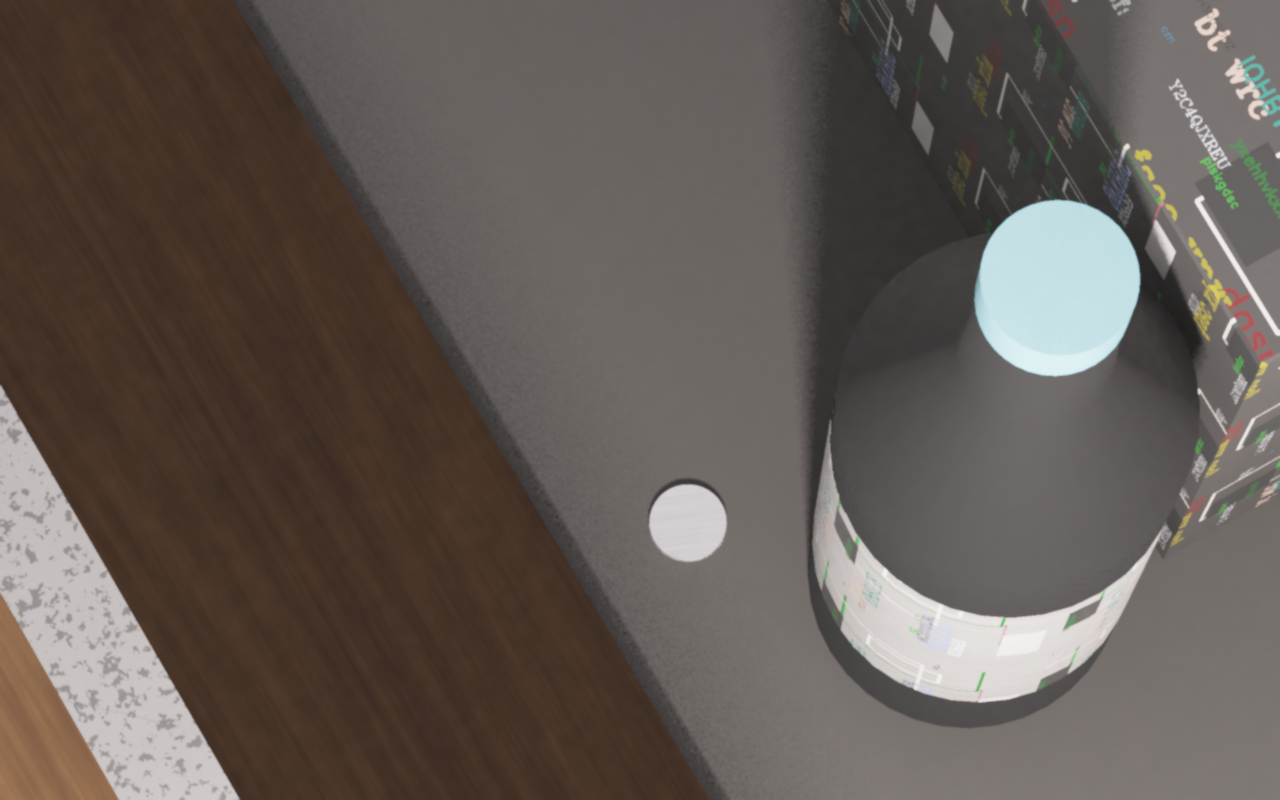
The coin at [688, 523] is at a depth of 1.3 m.
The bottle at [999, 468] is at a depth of 1.1 m.
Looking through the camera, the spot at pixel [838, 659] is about 1.3 m away.
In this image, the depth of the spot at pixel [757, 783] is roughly 1.3 m.
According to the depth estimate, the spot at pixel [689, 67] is 1.4 m from the camera.
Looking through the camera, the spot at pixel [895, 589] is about 1.2 m away.
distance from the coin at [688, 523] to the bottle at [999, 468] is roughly 0.2 m
